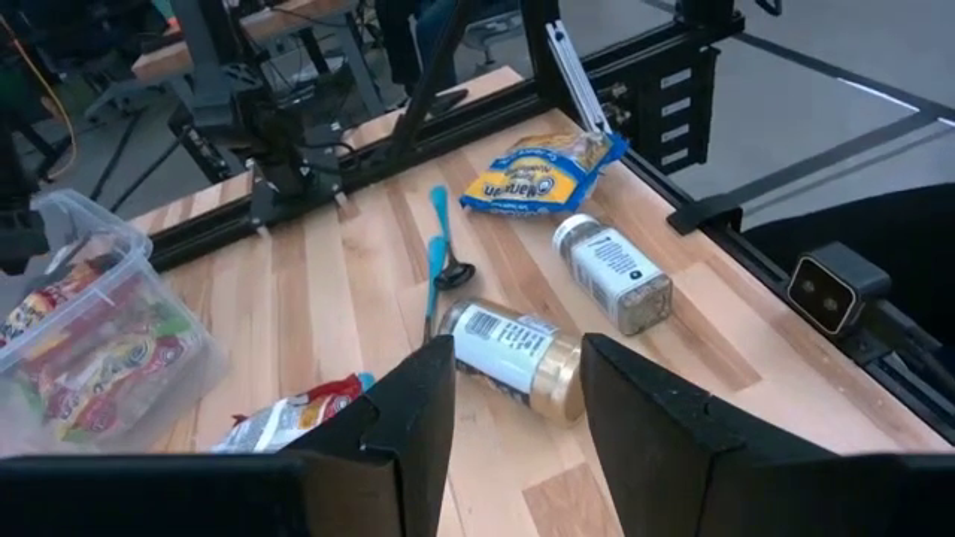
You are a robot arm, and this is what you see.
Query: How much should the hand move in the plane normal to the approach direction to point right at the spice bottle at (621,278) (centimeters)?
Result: Go 9.4 cm right and 7.1 cm down.
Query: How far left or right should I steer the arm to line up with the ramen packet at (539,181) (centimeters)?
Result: About 4.5 cm right, I think.
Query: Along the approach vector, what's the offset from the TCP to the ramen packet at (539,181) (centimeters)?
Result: Roughly 37.6 cm.
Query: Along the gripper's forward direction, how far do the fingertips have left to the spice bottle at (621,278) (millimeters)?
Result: Approx. 242 mm.
